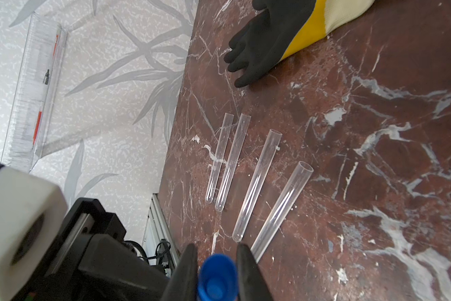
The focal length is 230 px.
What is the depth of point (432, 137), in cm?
14.9
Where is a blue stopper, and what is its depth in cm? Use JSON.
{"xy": [217, 280], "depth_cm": 8.2}
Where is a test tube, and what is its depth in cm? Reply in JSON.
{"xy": [274, 138], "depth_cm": 28.0}
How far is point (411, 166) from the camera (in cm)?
15.7
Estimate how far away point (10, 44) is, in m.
0.58
